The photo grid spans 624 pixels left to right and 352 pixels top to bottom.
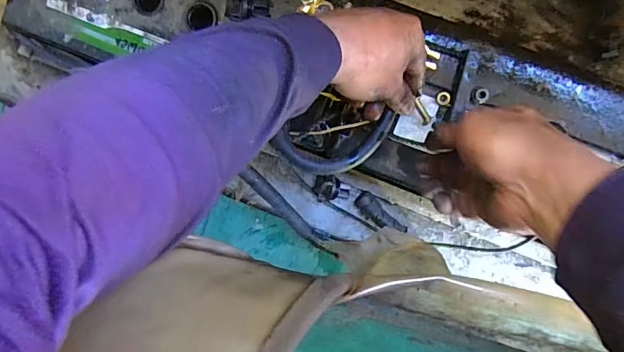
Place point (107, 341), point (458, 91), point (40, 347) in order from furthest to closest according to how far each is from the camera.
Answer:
point (458, 91), point (107, 341), point (40, 347)

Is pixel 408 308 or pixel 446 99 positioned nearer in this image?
pixel 408 308

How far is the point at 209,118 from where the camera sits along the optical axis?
0.715ft

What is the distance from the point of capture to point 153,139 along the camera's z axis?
0.192 m

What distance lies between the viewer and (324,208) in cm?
53.3

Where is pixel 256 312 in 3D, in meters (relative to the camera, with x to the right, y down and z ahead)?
(-0.028, 0.067, 0.217)

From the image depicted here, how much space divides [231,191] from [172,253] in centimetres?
29.9

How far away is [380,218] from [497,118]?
9.13 inches

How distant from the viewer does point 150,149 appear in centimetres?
19.0

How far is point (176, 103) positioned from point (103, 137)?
4.2cm

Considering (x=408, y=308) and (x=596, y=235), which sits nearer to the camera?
(x=596, y=235)

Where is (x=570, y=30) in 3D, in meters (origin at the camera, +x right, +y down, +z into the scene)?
(0.275, -0.156, 0.459)

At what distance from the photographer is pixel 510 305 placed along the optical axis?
0.830 feet

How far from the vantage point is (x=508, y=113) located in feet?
0.962

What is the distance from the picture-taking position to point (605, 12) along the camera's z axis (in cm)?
43.8

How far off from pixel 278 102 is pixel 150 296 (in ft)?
0.420

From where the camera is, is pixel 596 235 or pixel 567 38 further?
pixel 567 38

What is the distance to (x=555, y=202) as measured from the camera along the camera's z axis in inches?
9.92

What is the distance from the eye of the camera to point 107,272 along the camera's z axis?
18.7 cm

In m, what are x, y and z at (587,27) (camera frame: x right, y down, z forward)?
(0.289, -0.156, 0.451)

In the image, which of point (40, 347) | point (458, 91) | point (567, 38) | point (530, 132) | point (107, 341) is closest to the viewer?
point (40, 347)

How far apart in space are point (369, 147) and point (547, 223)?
176 mm

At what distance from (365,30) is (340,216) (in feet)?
0.886
